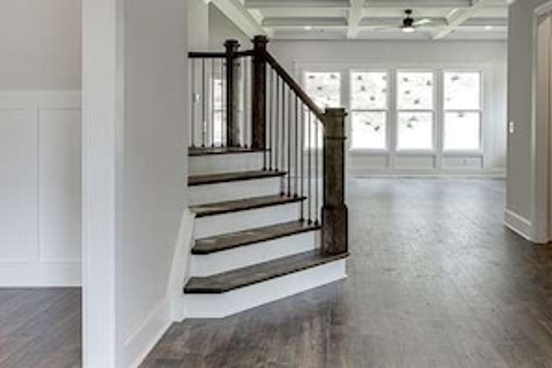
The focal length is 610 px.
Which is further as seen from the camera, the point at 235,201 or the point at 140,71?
the point at 235,201

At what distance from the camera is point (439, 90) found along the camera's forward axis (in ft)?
37.7

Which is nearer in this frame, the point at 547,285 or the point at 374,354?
the point at 374,354

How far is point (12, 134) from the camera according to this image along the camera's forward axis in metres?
4.52

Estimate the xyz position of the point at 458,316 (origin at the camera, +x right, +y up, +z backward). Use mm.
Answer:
(1136, -815, -3794)

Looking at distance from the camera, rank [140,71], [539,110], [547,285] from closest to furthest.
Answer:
[140,71], [547,285], [539,110]

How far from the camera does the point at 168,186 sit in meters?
3.64

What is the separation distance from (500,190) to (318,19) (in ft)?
13.3

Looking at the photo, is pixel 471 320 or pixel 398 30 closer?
pixel 471 320

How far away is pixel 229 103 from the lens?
5.92 metres

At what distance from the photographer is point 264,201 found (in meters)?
4.65

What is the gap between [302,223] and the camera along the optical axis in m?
4.74

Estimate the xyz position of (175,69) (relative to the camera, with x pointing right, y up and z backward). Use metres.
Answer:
(-0.61, 0.71, -3.73)

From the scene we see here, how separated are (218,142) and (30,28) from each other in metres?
3.56

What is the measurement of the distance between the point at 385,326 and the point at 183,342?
3.84 feet

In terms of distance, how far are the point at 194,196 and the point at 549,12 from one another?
370 centimetres

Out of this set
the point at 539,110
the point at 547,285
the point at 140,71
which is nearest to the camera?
the point at 140,71

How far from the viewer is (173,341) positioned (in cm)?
351

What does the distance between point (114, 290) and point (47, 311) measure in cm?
139

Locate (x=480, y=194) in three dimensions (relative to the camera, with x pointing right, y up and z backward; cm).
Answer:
(320, -15, -932)

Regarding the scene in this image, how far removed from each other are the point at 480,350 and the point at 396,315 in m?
0.68

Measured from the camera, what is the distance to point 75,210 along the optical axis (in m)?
4.49

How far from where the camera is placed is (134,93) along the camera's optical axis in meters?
3.04
